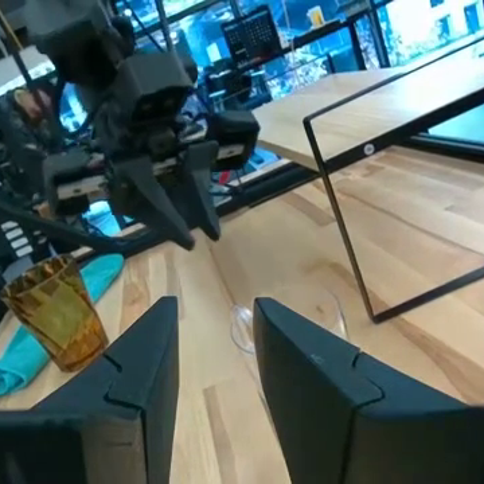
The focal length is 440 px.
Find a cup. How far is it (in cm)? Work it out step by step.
Pixel: (45, 296)
Endpoints: (34, 336), (86, 292)
Size in the image = sqrt((86 - 34)^2 + (336 - 292)^2) = 68 px
Actual size: about 7.3 cm
Distance from the camera = focal length * actual size / size in the image = 440 * 7.3 / 68 = 47.2 cm
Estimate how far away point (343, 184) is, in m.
0.662
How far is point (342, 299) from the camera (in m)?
0.412
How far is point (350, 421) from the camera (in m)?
0.063
